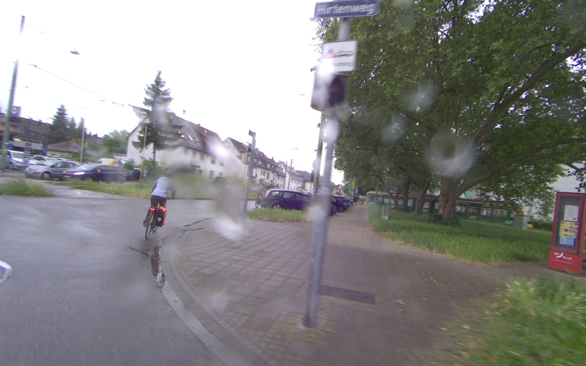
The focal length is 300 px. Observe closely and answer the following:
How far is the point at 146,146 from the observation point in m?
41.3

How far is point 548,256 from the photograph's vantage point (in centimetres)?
1041

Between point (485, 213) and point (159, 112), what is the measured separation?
46245 millimetres

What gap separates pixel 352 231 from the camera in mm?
12738

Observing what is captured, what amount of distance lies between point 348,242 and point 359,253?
5.73 ft

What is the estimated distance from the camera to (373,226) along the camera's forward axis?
1497 cm

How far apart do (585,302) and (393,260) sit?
357cm

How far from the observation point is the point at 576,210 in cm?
848

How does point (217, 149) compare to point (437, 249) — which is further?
point (217, 149)

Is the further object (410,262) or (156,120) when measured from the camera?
(156,120)

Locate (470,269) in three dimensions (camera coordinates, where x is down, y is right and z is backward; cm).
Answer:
(187, 436, -748)

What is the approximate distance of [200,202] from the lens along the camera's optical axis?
61.4 feet

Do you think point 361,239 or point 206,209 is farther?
point 206,209

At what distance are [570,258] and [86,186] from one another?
2286 centimetres

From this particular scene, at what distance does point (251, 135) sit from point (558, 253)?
10870 mm

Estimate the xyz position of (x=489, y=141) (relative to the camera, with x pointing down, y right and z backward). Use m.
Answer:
(-2.74, 11.05, -17.06)

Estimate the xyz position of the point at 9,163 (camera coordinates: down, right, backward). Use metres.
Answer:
(-2.37, -24.87, -26.26)

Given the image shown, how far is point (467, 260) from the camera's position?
338 inches

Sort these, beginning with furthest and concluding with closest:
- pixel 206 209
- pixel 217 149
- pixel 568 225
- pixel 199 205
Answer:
1. pixel 217 149
2. pixel 199 205
3. pixel 206 209
4. pixel 568 225

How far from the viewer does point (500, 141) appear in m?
19.9

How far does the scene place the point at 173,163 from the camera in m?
49.4

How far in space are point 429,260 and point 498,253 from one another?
2703mm

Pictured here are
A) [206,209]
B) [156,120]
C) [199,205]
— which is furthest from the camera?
[156,120]
